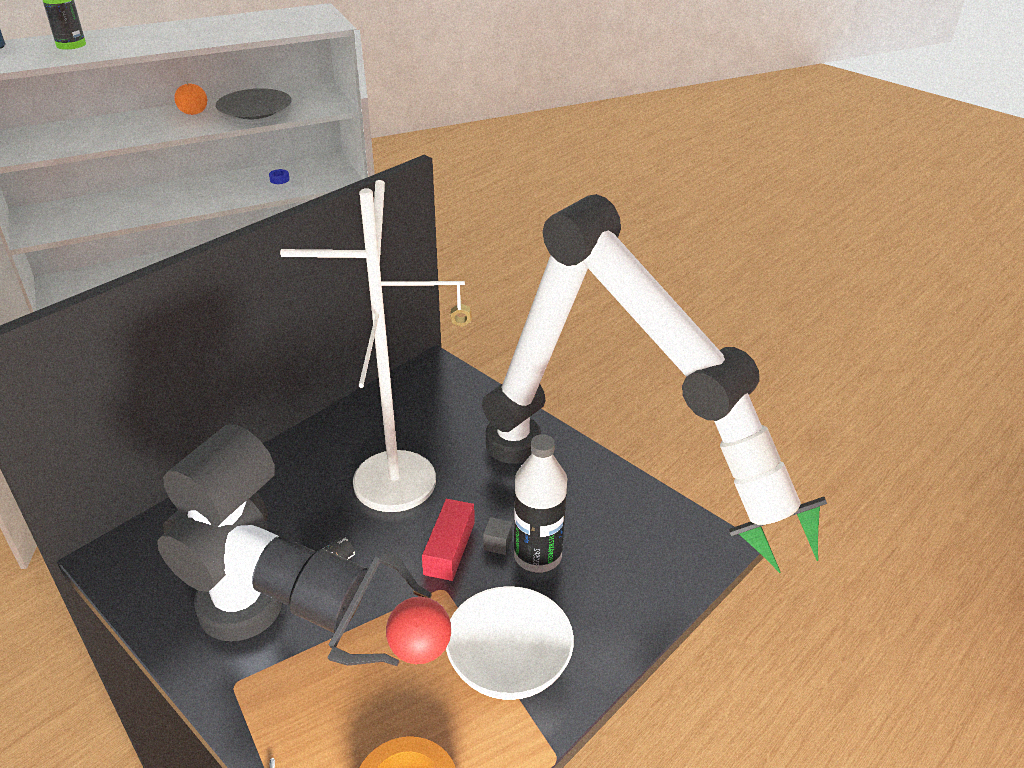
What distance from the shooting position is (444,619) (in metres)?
0.969

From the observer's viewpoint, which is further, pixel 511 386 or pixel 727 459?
pixel 511 386

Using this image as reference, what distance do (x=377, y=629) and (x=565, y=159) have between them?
3.151 metres

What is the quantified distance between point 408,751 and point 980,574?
173.8 centimetres

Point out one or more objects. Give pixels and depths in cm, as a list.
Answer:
- bottle (539, 508): 116.7 cm

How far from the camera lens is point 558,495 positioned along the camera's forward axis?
1.163 m

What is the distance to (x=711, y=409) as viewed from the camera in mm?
1107

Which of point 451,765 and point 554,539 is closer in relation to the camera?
point 451,765

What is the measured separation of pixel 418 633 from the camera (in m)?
0.950

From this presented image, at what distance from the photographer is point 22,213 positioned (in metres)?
2.269

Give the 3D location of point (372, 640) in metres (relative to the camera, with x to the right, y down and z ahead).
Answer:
(-0.179, 0.330, 1.156)

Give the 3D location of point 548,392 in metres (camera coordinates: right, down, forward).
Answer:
(0.110, 0.026, 2.718)

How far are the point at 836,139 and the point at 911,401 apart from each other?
1944 millimetres

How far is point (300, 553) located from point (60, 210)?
66.84 inches

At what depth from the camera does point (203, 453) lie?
38.99 inches

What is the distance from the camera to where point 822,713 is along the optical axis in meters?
1.893

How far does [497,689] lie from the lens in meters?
1.096

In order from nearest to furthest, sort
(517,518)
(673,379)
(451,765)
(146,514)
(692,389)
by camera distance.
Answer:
1. (451,765)
2. (692,389)
3. (517,518)
4. (146,514)
5. (673,379)
